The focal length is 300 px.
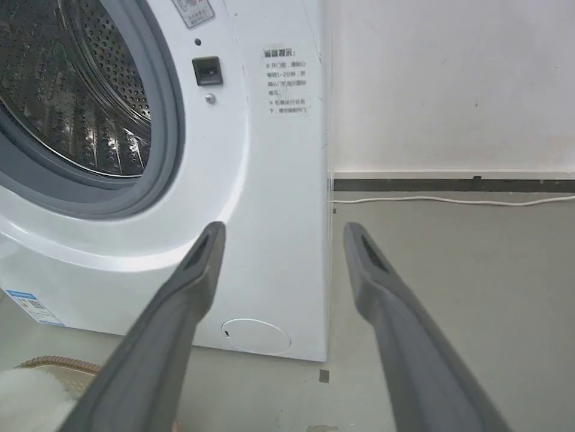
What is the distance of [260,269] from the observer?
14.12 inches

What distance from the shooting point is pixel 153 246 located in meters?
0.391

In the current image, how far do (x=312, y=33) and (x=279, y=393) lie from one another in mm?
514

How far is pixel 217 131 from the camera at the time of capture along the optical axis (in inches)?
10.74

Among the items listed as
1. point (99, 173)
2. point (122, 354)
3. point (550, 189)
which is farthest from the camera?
point (550, 189)

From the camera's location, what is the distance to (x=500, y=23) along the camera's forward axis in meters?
0.595

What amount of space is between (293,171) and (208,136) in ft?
0.295

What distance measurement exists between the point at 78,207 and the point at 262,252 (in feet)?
0.832

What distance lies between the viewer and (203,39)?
225 millimetres

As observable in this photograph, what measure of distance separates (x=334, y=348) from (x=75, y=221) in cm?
47.1

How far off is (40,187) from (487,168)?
96.7 cm

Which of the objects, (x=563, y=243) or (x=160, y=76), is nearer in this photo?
(x=160, y=76)

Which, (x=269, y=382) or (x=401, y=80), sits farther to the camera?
(x=401, y=80)

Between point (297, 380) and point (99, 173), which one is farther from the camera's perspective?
point (297, 380)

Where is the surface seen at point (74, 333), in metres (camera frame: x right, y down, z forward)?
(-0.454, 0.250, 0.597)

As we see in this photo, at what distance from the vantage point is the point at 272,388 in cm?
49.6

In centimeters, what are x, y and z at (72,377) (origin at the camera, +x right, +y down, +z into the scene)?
(-30.5, 22.9, 39.4)

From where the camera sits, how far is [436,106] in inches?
28.29

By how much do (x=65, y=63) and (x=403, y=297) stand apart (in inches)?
24.08

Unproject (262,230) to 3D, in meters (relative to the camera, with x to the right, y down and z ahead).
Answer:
(-0.028, 0.016, 0.316)

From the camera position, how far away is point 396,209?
82.3cm

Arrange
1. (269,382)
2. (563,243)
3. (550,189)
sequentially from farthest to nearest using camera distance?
(550,189) → (563,243) → (269,382)

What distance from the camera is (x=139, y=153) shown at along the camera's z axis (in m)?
0.495
